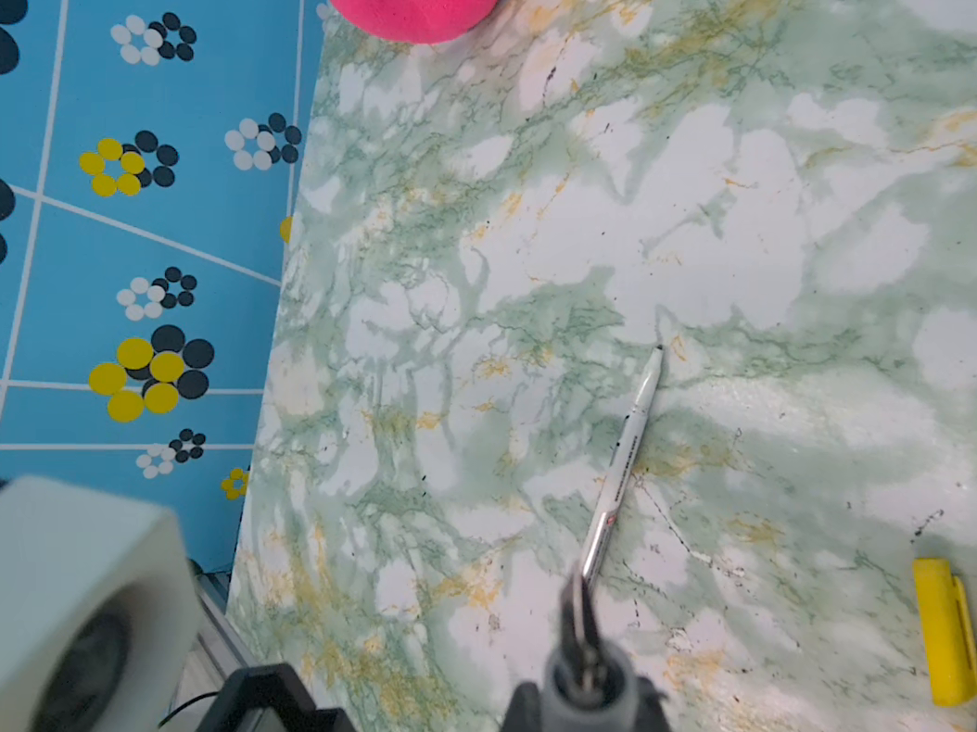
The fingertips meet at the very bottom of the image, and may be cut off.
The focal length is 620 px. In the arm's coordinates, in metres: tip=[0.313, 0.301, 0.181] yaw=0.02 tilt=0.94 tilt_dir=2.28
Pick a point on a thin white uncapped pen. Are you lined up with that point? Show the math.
Thin white uncapped pen: pixel (625, 457)
Going straight down, the gripper lands at: (878, 589)
Error right in the image: about -0.102 m
Error up in the image: about 0.047 m
Image right, in the arm's axes = (cos(yaw), sin(yaw)) = (cos(0.02), sin(0.02)) = (1.000, 0.020)
Image up, in the arm's axes = (-sin(yaw), cos(yaw)) = (-0.020, 1.000)
Move = error right * image right + error up * image up = -0.102 * (1.000, 0.020) + 0.047 * (-0.020, 1.000) = (-0.103, 0.045) m
Target = tip + move = (0.313, 0.301) + (-0.103, 0.045) = (0.210, 0.346) m
Distance to move = sqrt((-0.103)^2 + 0.045^2) = 0.112 m
Lined up (within 0.02 m)? 0.112 >= 0.02, so no
